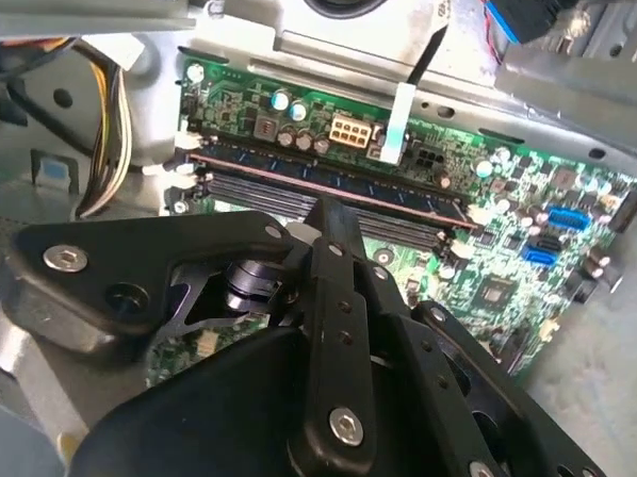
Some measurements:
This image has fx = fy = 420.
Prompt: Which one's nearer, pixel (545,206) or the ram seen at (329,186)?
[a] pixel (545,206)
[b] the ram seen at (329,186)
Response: [b]

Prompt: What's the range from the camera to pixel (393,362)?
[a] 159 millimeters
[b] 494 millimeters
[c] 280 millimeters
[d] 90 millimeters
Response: [d]

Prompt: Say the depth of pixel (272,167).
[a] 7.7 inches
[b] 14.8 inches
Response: [a]

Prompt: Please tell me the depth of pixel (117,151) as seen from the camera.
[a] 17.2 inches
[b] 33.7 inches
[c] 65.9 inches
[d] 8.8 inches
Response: [d]

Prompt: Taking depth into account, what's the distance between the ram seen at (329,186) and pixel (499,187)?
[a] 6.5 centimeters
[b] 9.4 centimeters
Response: [b]

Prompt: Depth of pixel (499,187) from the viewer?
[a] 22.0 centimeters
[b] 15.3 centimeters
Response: [a]

